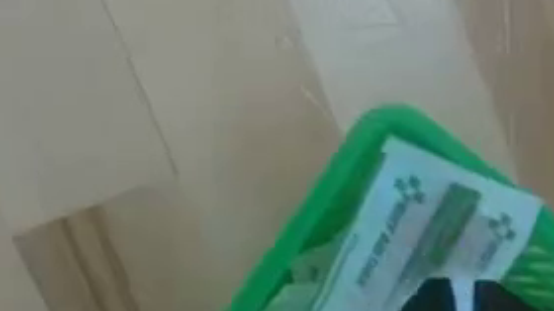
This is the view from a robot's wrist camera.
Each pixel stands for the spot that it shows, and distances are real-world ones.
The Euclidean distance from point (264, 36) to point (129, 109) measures 4.1 cm.
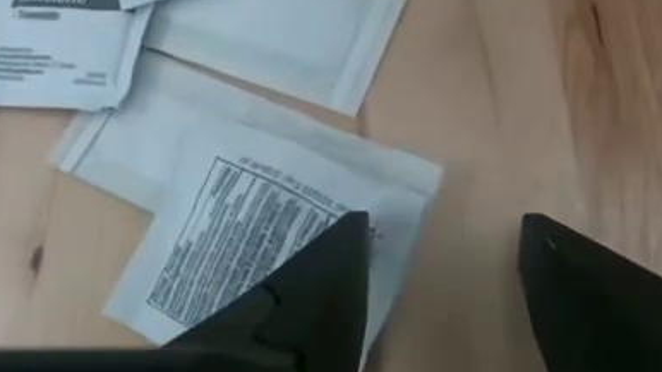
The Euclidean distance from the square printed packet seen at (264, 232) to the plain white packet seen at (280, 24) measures 4.9 cm.
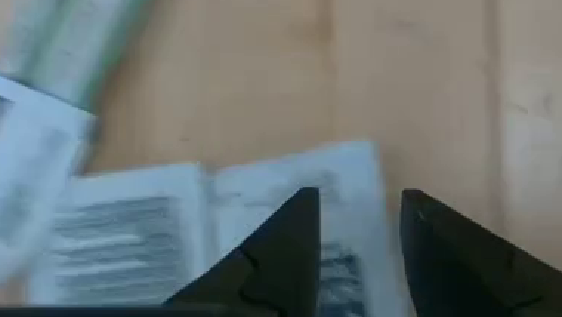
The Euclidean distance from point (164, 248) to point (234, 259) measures 5.8 cm.
